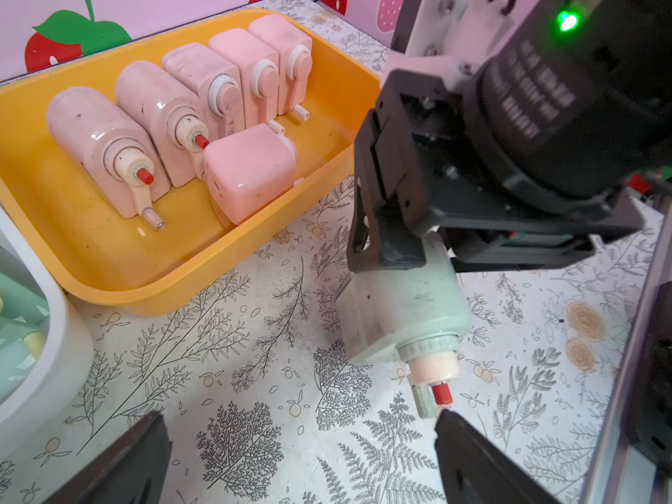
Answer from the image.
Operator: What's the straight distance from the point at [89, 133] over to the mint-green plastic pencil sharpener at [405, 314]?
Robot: 250 millimetres
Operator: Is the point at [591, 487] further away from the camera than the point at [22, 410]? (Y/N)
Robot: Y
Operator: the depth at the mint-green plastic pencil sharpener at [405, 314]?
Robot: 132 millimetres
